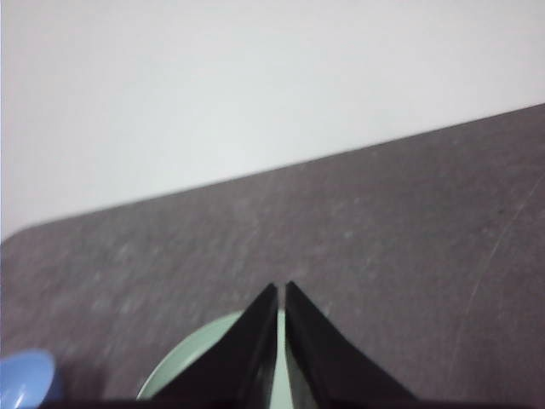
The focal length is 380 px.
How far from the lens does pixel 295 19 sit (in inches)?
25.88

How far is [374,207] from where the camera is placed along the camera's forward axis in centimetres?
56.6

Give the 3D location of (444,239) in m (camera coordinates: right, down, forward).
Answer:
(0.197, 0.044, 0.461)

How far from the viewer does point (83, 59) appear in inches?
29.09

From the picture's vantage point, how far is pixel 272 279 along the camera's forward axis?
19.68 inches

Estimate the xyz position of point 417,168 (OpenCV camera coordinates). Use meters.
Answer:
(0.224, -0.057, 0.623)

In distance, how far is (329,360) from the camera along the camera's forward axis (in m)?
0.077

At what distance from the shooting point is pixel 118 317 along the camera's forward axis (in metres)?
0.532

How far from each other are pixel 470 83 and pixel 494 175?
214 mm

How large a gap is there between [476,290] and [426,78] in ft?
1.401

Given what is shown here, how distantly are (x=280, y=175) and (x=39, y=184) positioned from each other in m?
0.578

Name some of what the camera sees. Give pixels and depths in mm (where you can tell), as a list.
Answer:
- green plate (183,367)
- blue bowl (25,378): 436 mm

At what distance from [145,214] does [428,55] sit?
623 mm

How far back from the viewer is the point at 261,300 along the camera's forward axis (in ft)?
0.354

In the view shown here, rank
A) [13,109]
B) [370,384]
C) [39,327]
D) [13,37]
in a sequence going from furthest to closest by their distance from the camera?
1. [13,109]
2. [13,37]
3. [39,327]
4. [370,384]

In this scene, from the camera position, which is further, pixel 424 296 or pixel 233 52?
pixel 233 52

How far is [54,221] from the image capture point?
0.950m

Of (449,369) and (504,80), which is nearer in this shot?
(449,369)
